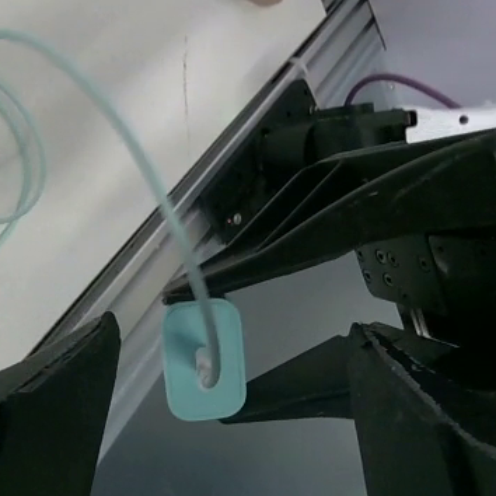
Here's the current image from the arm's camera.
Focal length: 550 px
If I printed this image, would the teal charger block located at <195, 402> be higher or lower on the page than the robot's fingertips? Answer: lower
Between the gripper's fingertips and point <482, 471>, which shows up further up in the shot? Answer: the gripper's fingertips
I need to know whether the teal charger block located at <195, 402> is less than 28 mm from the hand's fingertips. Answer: nope
